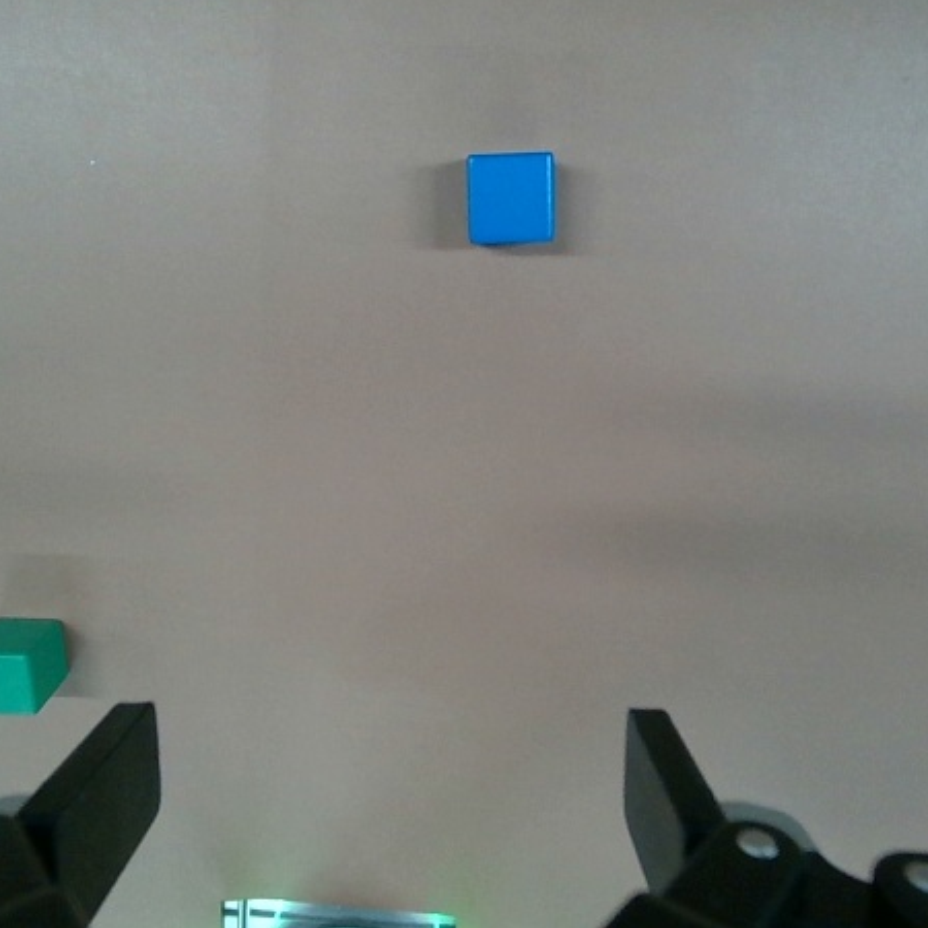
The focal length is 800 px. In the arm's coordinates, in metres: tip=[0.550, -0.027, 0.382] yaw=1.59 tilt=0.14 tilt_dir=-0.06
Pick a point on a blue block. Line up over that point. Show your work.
Blue block: at (510, 186)
Going straight down, the gripper lands at: (436, 379)
Error right in the picture ≈ 0.044 m
Error up in the picture ≈ 0.121 m
Picture right, in the arm's axes = (cos(yaw), sin(yaw)) = (cos(1.59), sin(1.59)) = (-0.019, 1.000)
Picture up, in the arm's axes = (-sin(yaw), cos(yaw)) = (-1.000, -0.019)
Move = error right * picture right + error up * picture up = 0.044 * (-0.019, 1.000) + 0.121 * (-1.000, -0.019) = (-0.122, 0.042) m
New position = tip + move = (0.550, -0.027) + (-0.122, 0.042) = (0.428, 0.015) m
Length of the move = sqrt((-0.122)^2 + 0.042^2) = 0.129 m
Lined up before moving (within 0.02 m)? 0.129 >= 0.02, so no
